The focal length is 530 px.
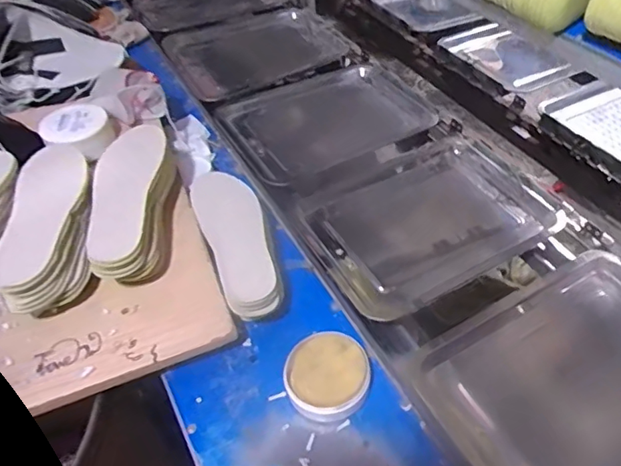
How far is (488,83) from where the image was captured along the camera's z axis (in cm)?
103.5

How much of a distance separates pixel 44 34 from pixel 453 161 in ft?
2.88

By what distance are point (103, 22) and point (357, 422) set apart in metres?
1.25

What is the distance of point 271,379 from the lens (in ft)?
2.21

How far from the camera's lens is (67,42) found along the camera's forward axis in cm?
116.4

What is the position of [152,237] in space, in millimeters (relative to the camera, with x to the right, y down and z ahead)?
(-202, 6, 695)

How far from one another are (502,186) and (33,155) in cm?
72.0

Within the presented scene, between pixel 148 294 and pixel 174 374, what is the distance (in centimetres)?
11.2

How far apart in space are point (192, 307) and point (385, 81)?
654 mm

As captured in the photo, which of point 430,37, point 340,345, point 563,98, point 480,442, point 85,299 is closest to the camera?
point 480,442

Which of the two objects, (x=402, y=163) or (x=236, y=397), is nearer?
(x=236, y=397)

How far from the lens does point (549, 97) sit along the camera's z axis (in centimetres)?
104.4

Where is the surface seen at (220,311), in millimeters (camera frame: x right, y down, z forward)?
(-114, 101, 685)

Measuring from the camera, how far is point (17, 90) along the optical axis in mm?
1049

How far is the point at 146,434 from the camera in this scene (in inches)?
41.63

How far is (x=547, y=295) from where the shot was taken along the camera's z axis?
68.9 centimetres

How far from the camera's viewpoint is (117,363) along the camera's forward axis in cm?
64.8

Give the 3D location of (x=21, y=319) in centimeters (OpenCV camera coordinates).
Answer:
(-36.7, 11.0, 70.1)

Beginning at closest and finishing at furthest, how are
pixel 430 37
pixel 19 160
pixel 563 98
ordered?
pixel 19 160 → pixel 563 98 → pixel 430 37

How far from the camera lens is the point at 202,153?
100.1 cm

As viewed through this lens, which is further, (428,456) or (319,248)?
(319,248)

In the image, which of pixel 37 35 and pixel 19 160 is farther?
pixel 37 35

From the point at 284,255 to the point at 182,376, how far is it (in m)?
0.23
